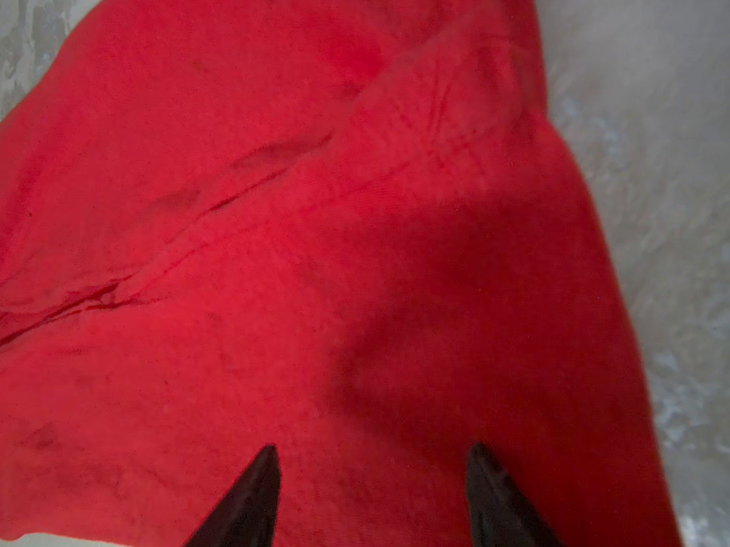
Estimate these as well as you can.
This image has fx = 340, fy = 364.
- Length of the straight line joining the point at (x=11, y=121) and the point at (x=609, y=452) (cm)? A rough figure will do. Spell it out.
- thirty-one centimetres
- Is the point at (x=425, y=335) located more distant from the camera compared to the point at (x=11, y=121)? Yes or no?
- no
- Could you tell me how far apart the point at (x=411, y=209) and the point at (x=78, y=103) really are (cm)? A rough figure will do. Spell it out.
- eighteen centimetres
- Please tell me the depth of the point at (x=566, y=113) as seen from the camera. Answer in cm. A rough figure will do. Spell it out.
- nine centimetres
